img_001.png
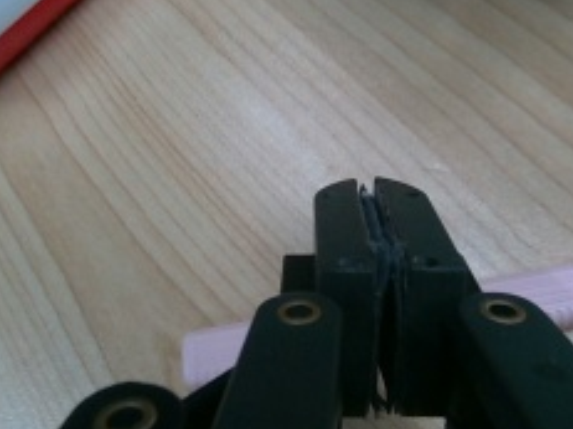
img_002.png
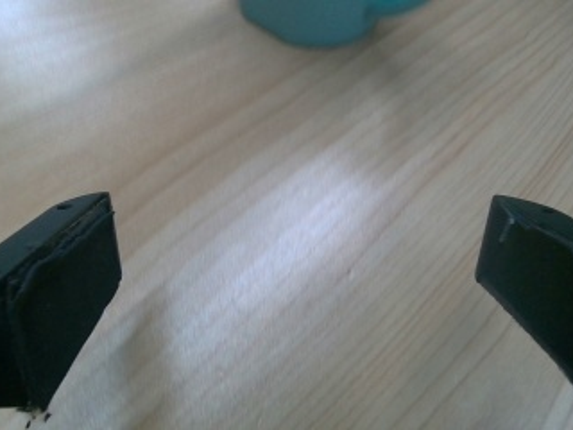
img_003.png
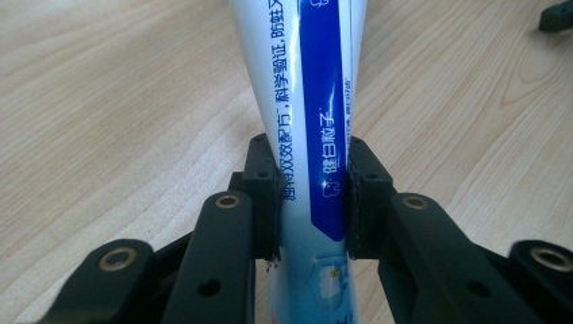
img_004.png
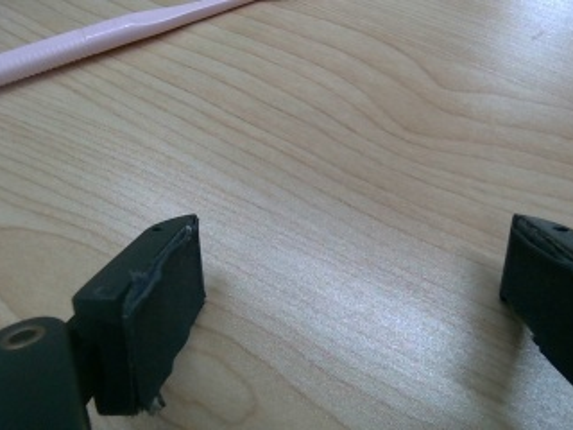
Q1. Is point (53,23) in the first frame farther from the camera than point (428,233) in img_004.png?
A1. yes

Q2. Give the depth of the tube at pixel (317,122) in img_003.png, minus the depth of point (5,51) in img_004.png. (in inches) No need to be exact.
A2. -3

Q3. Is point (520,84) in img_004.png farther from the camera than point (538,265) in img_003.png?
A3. yes

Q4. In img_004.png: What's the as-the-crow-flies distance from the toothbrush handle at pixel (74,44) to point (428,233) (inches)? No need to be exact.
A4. 6

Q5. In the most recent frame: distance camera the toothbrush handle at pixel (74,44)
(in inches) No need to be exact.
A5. 6

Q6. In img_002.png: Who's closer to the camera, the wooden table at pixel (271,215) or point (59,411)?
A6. point (59,411)

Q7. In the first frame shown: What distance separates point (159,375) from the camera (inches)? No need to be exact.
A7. 5

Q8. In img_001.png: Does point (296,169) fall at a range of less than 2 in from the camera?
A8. no

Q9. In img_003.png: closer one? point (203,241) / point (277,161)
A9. point (203,241)

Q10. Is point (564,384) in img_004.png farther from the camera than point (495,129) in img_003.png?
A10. no

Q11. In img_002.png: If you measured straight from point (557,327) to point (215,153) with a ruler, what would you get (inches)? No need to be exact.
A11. 5

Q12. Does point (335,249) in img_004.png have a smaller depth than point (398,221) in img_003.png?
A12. no

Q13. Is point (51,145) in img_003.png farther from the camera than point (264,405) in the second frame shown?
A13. yes

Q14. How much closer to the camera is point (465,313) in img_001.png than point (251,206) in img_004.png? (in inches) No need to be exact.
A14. 2

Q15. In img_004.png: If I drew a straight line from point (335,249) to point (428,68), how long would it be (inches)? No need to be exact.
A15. 3

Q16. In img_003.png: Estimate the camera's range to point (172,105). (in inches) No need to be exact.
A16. 7

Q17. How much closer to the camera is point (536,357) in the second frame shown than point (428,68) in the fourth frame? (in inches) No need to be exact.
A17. 1

